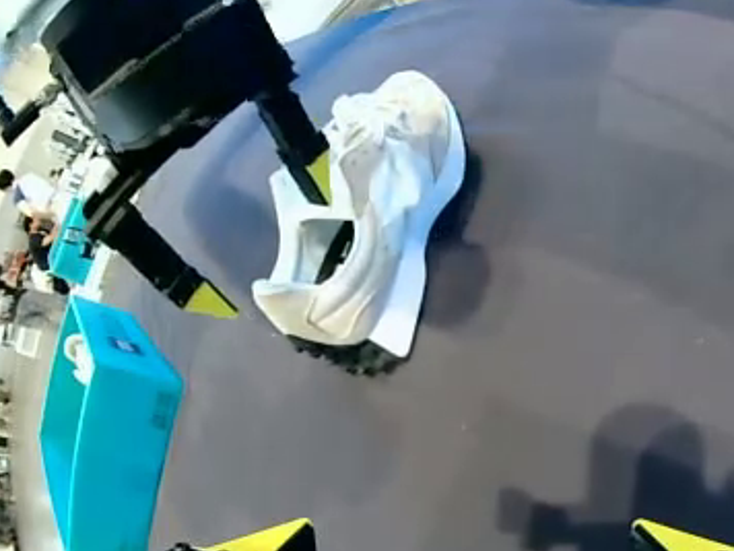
Nearer to camera: point x=458, y=29, or point x=341, y=401? point x=341, y=401
distance camera point x=359, y=205
In inches, please. Don't use digits. twelve inches
What's the range from the camera to point x=372, y=508 (inches)? Don't use digits. twelve inches
How far does the camera sit from point x=572, y=120 (inches)? Don't use digits. thirteen inches
Report the point-to-point distance between point x=341, y=401 and point x=458, y=29. In inches, please. Don't use digits. eighteen inches
Guess how far point x=504, y=355 is from the lens. In inches, please. Don't use digits. eleven inches
